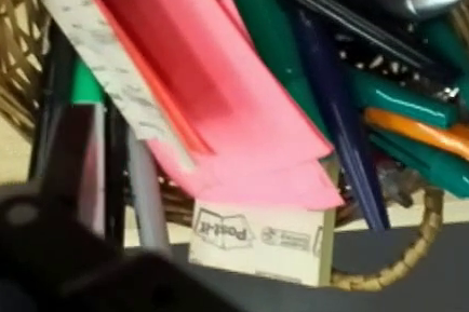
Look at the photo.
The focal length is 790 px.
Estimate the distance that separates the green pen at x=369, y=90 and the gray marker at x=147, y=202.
Estimated: 0.097m.
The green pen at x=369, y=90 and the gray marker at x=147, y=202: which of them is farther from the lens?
That would be the gray marker.
